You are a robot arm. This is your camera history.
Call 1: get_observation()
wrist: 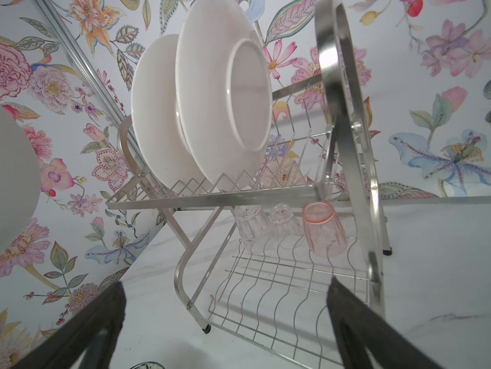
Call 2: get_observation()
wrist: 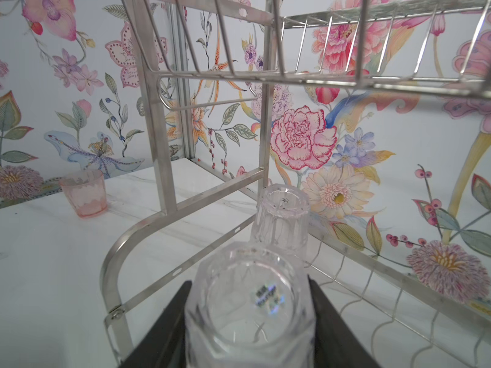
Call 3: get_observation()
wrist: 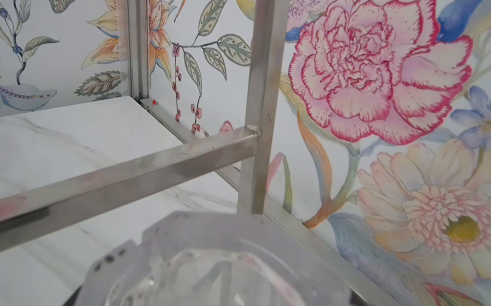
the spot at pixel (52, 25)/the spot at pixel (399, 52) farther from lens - the spot at pixel (52, 25)
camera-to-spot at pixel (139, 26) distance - 57.8 cm
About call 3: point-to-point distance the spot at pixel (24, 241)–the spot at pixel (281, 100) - 31.1 cm
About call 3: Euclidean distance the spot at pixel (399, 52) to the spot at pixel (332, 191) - 14.2 cm
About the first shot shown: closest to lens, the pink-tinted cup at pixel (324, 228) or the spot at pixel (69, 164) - the pink-tinted cup at pixel (324, 228)
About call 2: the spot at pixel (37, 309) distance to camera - 28.3 cm
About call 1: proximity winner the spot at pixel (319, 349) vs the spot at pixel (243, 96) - the spot at pixel (243, 96)
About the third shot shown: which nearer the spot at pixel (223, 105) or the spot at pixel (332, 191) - the spot at pixel (332, 191)
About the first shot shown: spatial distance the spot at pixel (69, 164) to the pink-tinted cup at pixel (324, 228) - 77.9 cm
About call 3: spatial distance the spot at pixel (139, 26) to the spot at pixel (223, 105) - 25.9 cm
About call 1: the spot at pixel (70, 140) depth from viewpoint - 63.3 cm
